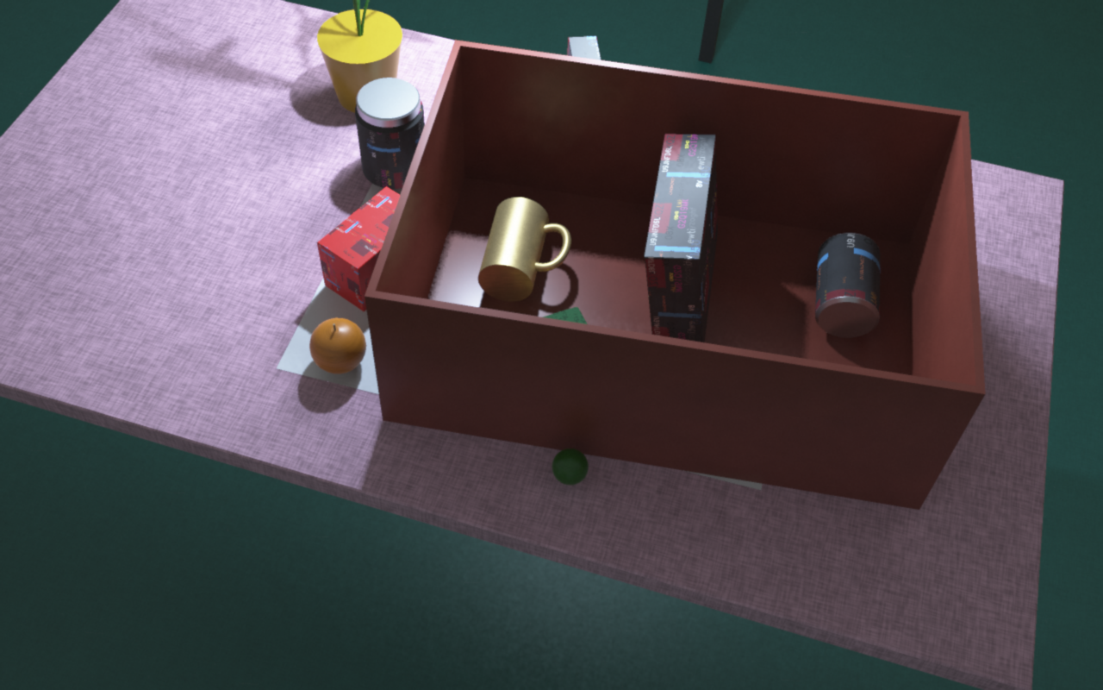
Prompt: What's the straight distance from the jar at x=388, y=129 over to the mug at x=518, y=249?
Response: 0.23 m

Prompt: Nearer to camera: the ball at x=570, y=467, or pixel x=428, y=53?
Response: the ball at x=570, y=467

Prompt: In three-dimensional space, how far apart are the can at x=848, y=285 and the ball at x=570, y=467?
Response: 0.40 m

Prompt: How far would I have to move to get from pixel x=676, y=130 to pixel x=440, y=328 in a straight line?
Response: 0.44 m

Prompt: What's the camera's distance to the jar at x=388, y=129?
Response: 1.46 m

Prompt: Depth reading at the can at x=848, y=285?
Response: 1.37 m

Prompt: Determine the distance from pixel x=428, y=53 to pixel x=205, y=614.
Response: 1.09 m

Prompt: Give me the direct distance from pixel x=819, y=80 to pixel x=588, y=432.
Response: 2.07 m

